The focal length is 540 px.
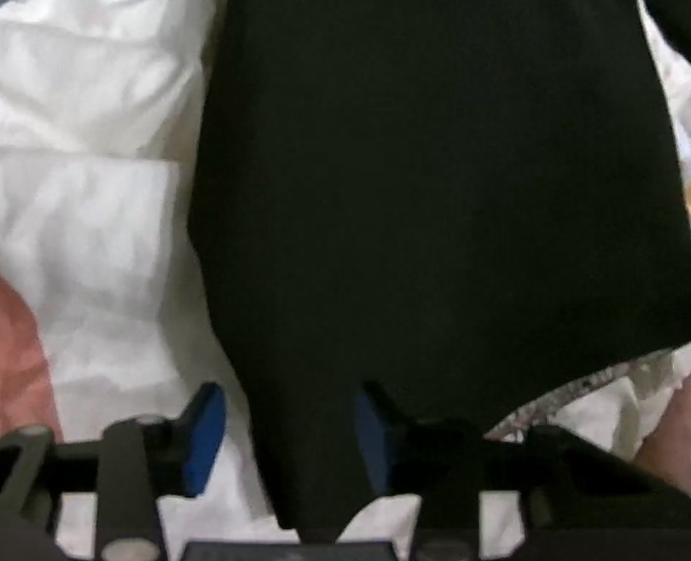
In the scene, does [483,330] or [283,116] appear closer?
[283,116]

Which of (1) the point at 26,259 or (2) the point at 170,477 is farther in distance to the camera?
(1) the point at 26,259

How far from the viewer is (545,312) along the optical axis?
0.272 meters

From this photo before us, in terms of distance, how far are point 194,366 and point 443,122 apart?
0.154 m

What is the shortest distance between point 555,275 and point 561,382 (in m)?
0.058

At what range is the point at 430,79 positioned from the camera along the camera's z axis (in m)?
0.233

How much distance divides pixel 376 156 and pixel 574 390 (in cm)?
16.7

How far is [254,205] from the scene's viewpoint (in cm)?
20.2

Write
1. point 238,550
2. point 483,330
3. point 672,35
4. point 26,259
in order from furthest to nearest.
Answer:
1. point 672,35
2. point 483,330
3. point 26,259
4. point 238,550

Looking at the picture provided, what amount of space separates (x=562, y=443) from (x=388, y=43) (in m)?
0.188

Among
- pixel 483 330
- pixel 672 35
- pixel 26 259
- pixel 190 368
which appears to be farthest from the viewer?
pixel 672 35

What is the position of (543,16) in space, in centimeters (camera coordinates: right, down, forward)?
(11.5, -14.7, 26.4)

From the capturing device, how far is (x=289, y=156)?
205 millimetres

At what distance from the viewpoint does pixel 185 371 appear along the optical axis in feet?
0.693

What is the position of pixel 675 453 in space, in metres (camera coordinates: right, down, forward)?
(0.215, 0.111, 0.288)

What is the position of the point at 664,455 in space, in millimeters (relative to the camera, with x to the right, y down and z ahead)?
(207, 111, 289)

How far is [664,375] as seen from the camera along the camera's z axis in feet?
0.979

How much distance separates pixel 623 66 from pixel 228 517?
0.337 meters

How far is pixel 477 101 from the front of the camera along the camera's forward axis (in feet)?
0.807

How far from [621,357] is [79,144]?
11.72 inches

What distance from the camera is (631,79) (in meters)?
0.289

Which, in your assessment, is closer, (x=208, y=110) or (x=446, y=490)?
(x=446, y=490)

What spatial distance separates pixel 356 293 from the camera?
0.224 metres
